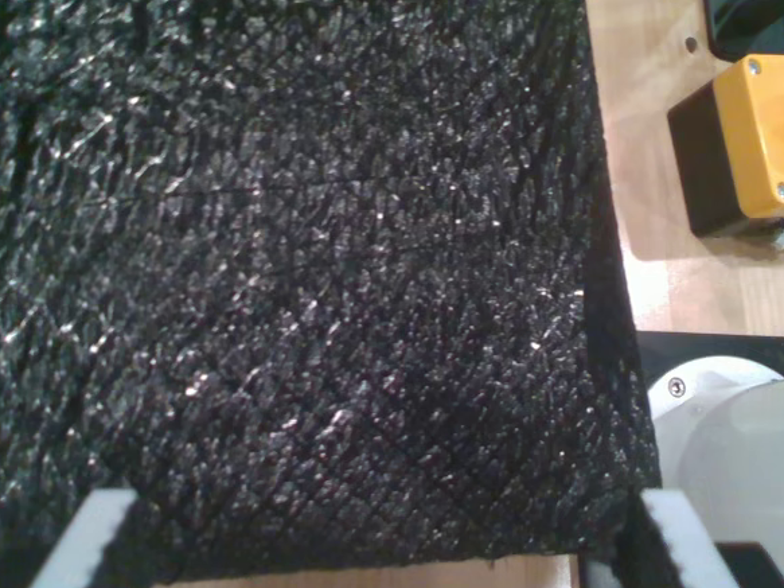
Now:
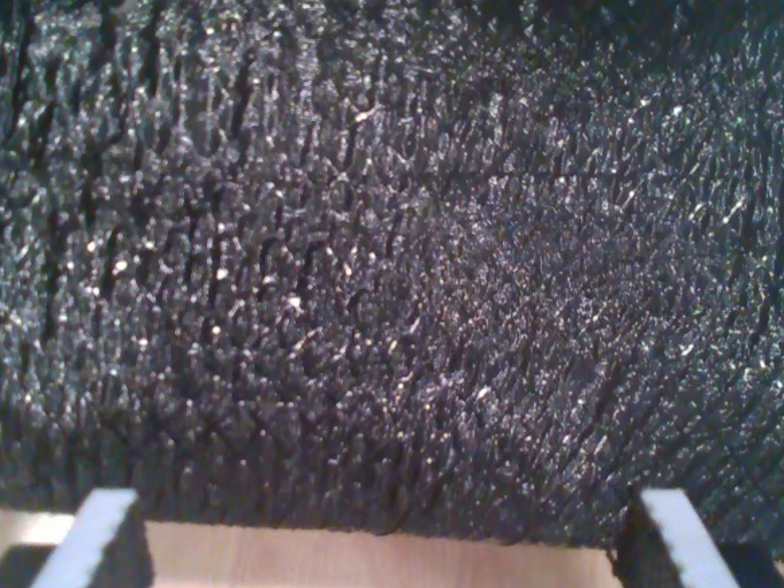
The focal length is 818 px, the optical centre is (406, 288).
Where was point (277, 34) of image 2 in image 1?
out of view
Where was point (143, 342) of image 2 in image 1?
out of view
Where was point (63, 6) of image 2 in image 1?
out of view
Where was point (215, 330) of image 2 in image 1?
out of view
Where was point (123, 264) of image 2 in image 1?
out of view
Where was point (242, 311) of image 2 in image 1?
out of view
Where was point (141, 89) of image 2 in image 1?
out of view
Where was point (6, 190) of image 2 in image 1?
out of view
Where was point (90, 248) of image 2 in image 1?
out of view
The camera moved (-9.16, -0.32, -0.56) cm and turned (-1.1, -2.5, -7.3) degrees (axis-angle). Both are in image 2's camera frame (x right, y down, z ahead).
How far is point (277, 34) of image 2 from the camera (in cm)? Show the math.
Same point in image 1: out of view, so can't triangulate
Depth ~ 23.8 cm
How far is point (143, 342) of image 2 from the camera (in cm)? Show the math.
Same point in image 1: out of view, so can't triangulate
Depth ~ 21.0 cm
